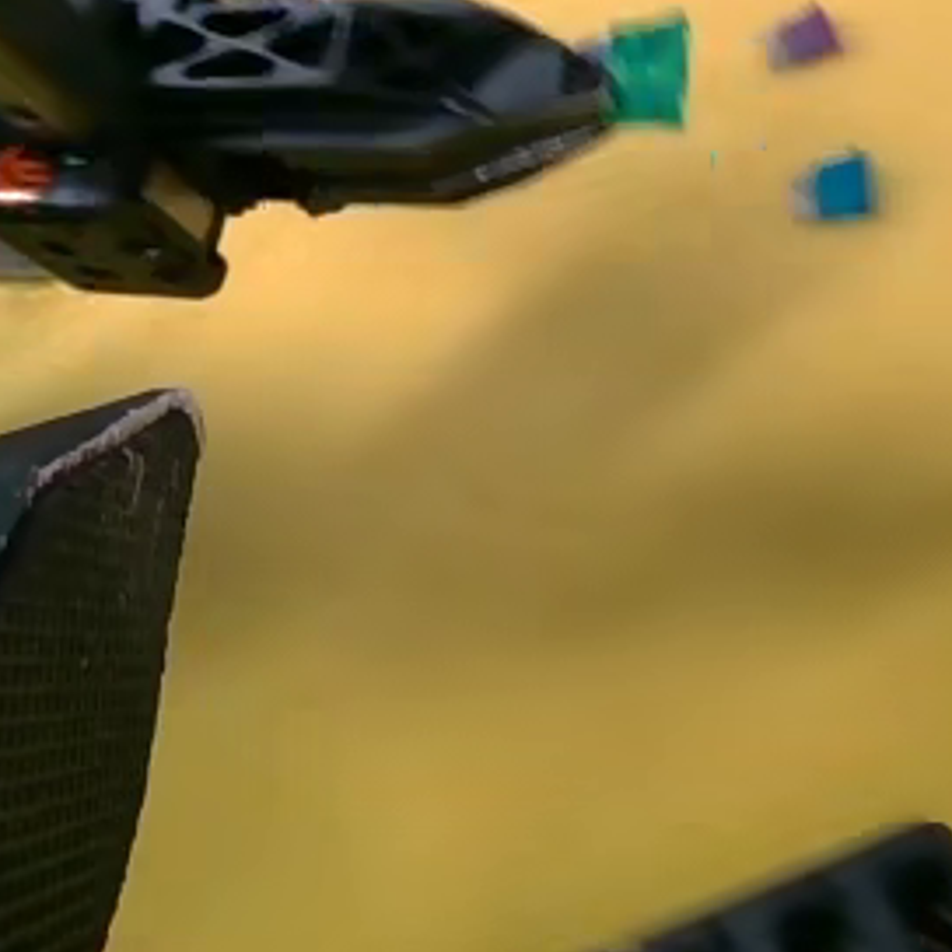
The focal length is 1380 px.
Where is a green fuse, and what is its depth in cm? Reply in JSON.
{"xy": [649, 54], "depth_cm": 20.8}
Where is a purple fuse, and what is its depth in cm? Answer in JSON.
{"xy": [803, 40], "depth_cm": 35.3}
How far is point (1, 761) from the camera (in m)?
0.07
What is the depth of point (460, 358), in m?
0.31
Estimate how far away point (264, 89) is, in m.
0.21
